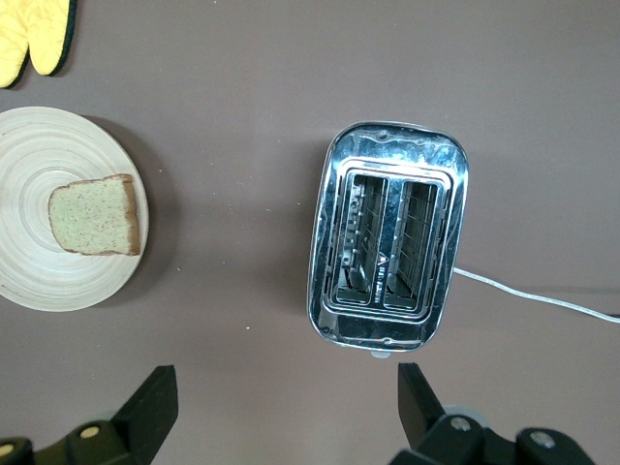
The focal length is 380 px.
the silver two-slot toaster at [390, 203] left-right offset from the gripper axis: 3.7 in right
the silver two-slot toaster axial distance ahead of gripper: 9.3 in
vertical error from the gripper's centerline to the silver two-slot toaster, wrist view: 2.5 in up
